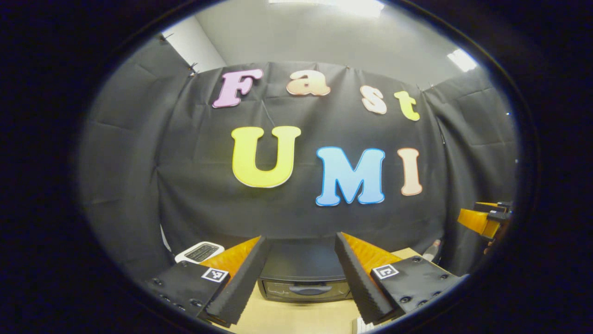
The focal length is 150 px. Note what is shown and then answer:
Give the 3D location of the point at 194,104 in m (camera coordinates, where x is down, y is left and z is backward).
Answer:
(-0.435, 0.593, -0.622)

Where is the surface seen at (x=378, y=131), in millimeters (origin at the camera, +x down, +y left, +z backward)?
(-219, -404, -632)

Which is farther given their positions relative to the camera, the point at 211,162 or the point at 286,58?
the point at 286,58

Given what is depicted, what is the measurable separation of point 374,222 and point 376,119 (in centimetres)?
58.5

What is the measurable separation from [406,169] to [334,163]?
0.42 m

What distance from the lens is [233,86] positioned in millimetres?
638

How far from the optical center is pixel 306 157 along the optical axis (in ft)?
2.00

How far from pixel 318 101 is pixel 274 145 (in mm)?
315

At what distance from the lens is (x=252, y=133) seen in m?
0.60

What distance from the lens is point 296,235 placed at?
23.90 inches

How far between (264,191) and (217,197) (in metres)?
0.24

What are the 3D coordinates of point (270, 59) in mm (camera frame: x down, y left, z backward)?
(-842, 180, -713)

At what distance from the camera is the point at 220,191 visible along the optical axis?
605 mm

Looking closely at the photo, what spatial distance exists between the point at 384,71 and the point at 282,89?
2.605 feet

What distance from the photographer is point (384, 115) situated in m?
0.64

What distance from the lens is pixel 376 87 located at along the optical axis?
64.7cm

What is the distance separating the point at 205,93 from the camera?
627mm

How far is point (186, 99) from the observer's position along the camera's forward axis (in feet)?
2.02

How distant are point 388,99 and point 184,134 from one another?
1.17 meters

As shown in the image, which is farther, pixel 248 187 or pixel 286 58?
pixel 286 58
